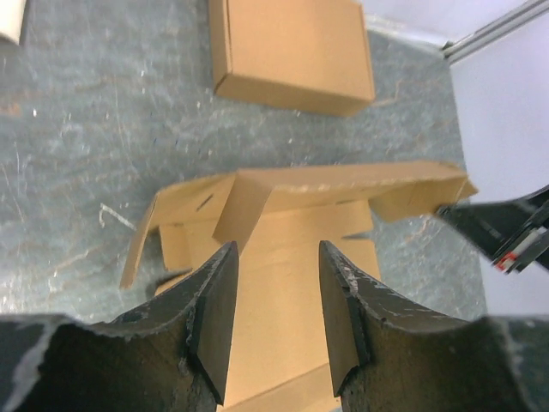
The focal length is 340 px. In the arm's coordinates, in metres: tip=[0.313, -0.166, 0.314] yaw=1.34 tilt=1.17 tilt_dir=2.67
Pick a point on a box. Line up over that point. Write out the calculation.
Box: at (283, 257)
Spot straight below the gripper: (152, 270)
Error right in the picture ≈ 0.183 m
Error up in the picture ≈ 0.022 m
Picture right, in the arm's axes = (cos(yaw), sin(yaw)) = (cos(1.34), sin(1.34)) = (0.229, 0.973)
Picture up, in the arm's axes = (-sin(yaw), cos(yaw)) = (-0.973, 0.229)
Move = error right × picture right + error up × picture up = 0.183 × (0.229, 0.973) + 0.022 × (-0.973, 0.229) = (0.021, 0.183) m
Goal = tip + move = (0.313, -0.166) + (0.021, 0.183) = (0.334, 0.017) m
Length of the move = √(0.021² + 0.183²) = 0.184 m
Lined up already (within 0.02 m)? 0.184 ≥ 0.02, so no
